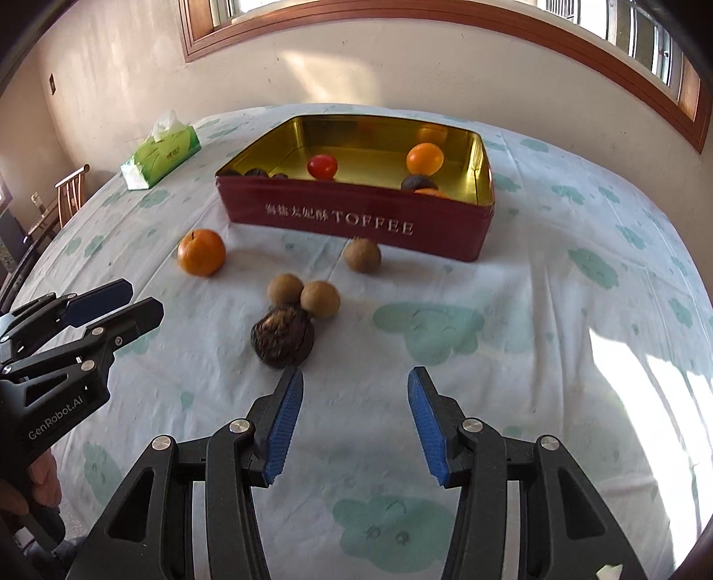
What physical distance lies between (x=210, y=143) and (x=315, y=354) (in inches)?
19.26

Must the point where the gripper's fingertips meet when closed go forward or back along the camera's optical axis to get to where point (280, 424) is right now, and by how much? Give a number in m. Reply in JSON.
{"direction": "back", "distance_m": 0.049}

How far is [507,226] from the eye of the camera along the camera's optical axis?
0.718 feet

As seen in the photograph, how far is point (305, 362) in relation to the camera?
6.13 inches

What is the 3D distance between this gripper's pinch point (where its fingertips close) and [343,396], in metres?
0.021

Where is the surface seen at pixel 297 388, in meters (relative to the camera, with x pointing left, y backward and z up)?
(0.024, -0.107, -0.035)

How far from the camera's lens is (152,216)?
271mm

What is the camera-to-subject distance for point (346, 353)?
0.518ft

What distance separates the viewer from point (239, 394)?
144mm

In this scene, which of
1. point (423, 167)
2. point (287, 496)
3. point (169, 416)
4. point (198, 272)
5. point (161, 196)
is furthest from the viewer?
point (161, 196)

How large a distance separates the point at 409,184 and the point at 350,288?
0.357ft

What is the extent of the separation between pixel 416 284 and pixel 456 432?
127mm

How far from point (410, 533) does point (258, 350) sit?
0.127m

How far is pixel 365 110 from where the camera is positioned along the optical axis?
0.432 metres

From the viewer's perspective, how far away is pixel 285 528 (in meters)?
0.100

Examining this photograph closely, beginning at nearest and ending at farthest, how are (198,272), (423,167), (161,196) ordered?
(198,272), (423,167), (161,196)

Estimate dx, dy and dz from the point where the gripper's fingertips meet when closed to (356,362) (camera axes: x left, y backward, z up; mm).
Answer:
(0, -25, 3)

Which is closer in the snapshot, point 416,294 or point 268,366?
point 268,366

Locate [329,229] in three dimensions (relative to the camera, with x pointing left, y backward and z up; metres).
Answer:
(0.020, -0.212, 0.058)

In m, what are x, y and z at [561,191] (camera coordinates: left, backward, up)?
(-0.274, -0.265, 0.147)

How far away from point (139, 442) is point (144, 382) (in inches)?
1.75

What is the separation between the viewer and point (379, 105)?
54.3cm

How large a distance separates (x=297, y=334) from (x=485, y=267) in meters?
0.145

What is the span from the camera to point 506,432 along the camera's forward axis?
0.122m

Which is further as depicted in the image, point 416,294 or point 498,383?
point 416,294

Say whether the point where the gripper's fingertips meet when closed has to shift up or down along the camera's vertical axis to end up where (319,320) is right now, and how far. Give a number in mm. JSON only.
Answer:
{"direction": "up", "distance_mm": 25}

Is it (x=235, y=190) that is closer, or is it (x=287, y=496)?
(x=287, y=496)
